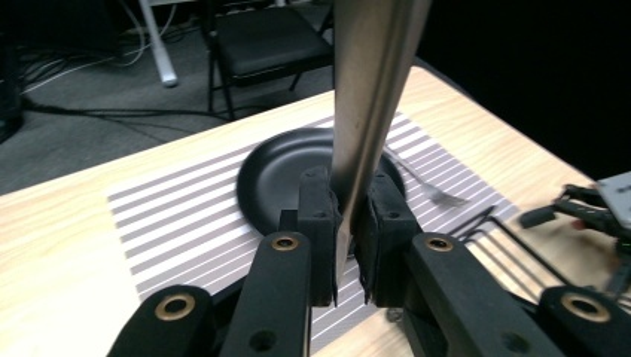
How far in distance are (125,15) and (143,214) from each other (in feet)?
6.533

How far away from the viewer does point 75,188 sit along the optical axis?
1.340 feet

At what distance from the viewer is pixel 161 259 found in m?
0.352

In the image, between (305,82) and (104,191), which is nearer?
(104,191)

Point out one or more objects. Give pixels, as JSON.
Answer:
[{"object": "knife blade", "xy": [372, 89]}]

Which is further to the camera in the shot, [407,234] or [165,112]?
[165,112]

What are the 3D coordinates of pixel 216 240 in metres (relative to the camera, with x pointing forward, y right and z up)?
(0.371, -0.114, -0.071)

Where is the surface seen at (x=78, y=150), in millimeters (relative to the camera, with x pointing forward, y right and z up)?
(1308, -969, 114)

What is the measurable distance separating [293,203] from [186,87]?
4.794 feet

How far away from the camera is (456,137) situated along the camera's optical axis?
0.513 meters

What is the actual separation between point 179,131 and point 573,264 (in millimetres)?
1408

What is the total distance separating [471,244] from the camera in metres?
0.386

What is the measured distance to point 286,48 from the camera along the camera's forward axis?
1.083m

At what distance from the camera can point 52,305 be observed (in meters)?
0.314

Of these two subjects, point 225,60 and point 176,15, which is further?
point 176,15

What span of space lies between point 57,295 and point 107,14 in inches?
58.87

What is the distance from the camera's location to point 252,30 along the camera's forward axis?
1153mm

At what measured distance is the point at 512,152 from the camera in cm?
49.8
